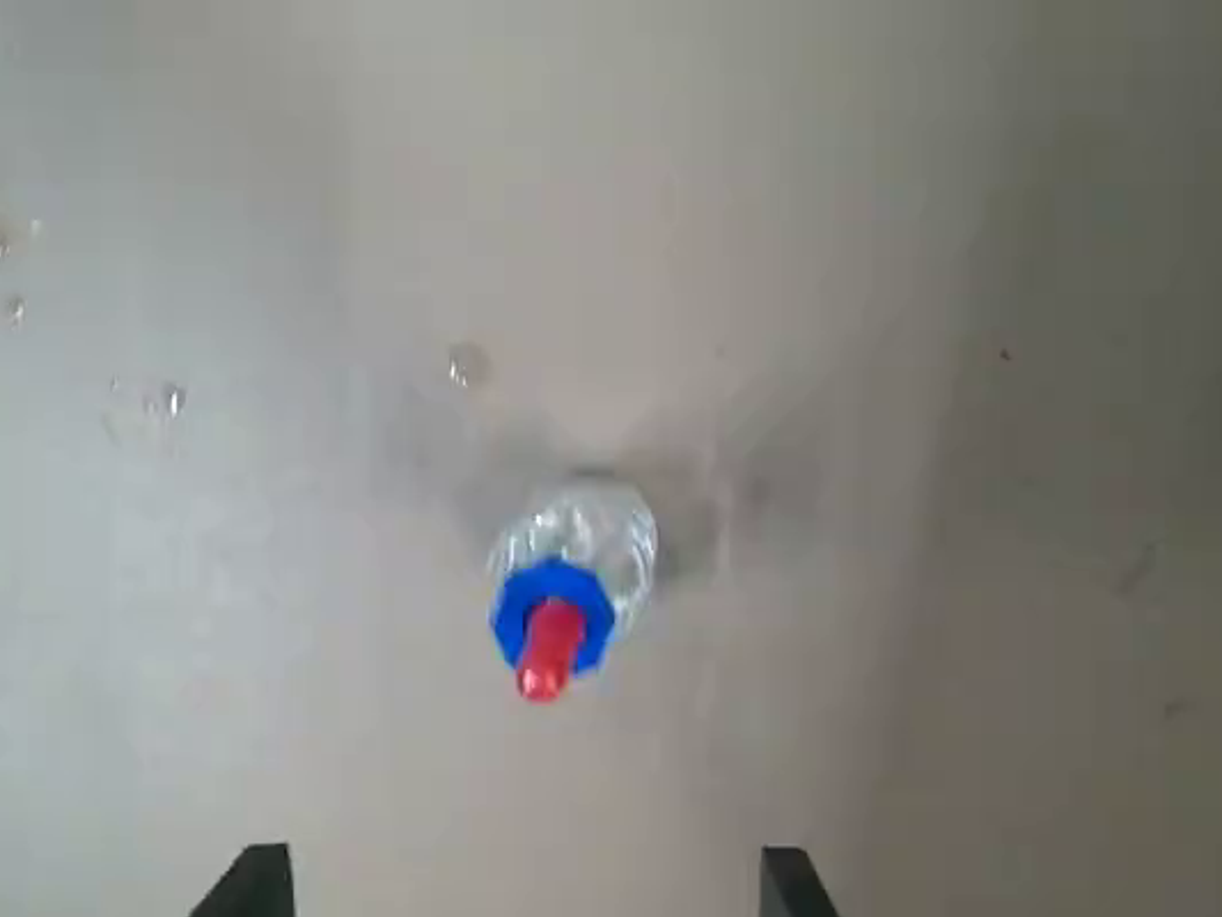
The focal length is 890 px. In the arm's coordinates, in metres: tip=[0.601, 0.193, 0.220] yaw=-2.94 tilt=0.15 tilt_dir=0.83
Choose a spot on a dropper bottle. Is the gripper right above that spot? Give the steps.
Dropper bottle: pixel (567, 583)
Spot straight below the gripper: (595, 668)
Error right in the picture ≈ -0.008 m
Error up in the picture ≈ 0.026 m
Picture right, in the arm's axes = (cos(yaw), sin(yaw)) = (cos(-2.94), sin(-2.94)) = (-0.980, -0.200)
Picture up, in the arm's axes = (-sin(yaw), cos(yaw)) = (0.200, -0.980)
Move = error right × picture right + error up × picture up = -0.008 × (-0.980, -0.200) + 0.026 × (0.200, -0.980) = (0.013, -0.024) m
New position = tip + move = (0.601, 0.193) + (0.013, -0.024) = (0.614, 0.169) m
Length of the move = √(0.013² + (-0.024)²) = 0.027 m
Lined up (within 0.02 m)? 0.027 ≥ 0.02, so no
